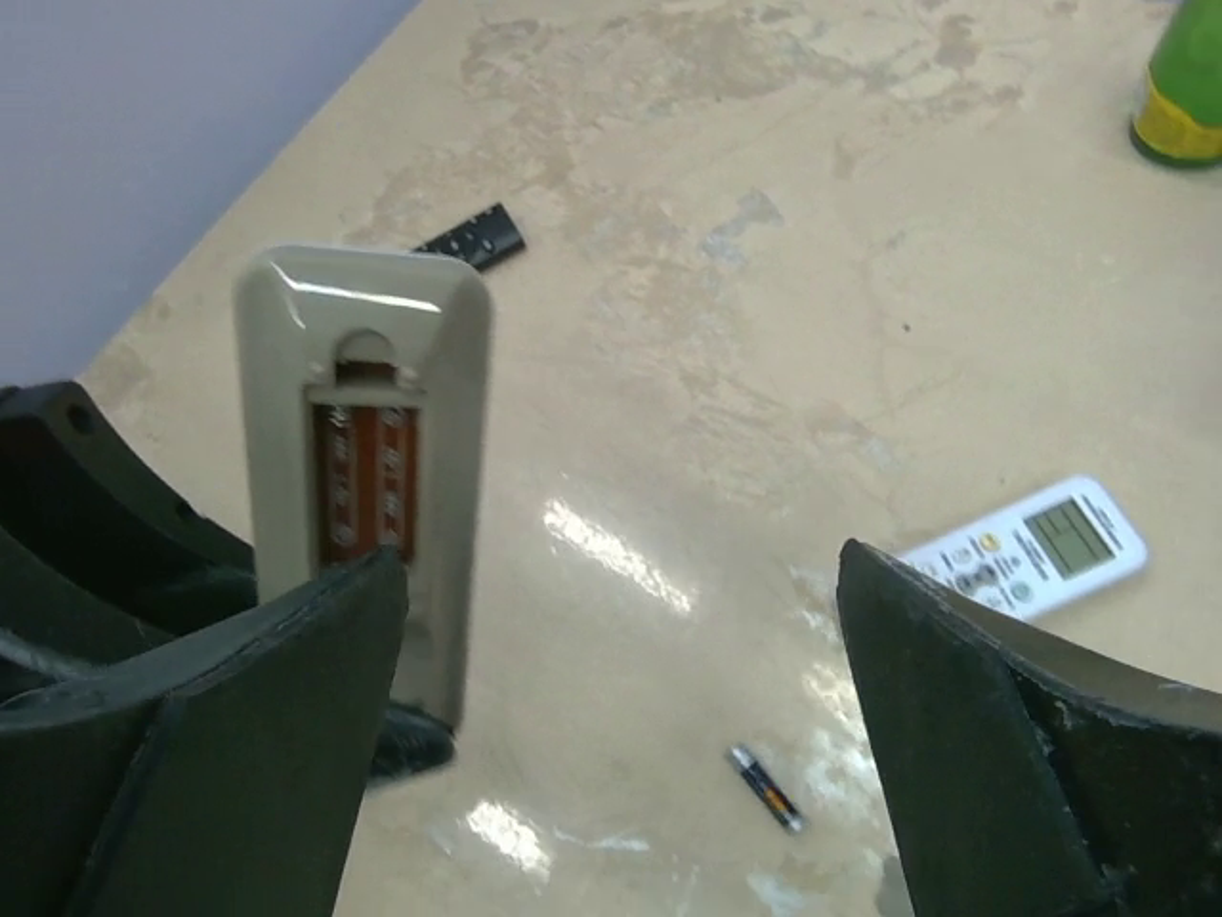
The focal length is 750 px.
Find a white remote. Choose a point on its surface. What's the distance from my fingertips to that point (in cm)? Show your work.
Where the fingertips would meet: pixel (619, 560), depth ≈ 14.9 cm
White remote: pixel (1058, 545), depth ≈ 33.1 cm
Ahead = object depth - fingertip depth = 33.1 - 14.9 = 18.2 cm
Right of the fingertips ≈ 19.4 cm
Down from the fingertips ≈ 1.6 cm
Total distance = √(ahead² + right² + down²) = √(18.2² + 19.4² + 1.6²) = 26.6 cm
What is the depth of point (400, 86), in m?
0.561
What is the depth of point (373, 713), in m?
0.129
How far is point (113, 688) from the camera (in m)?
0.078
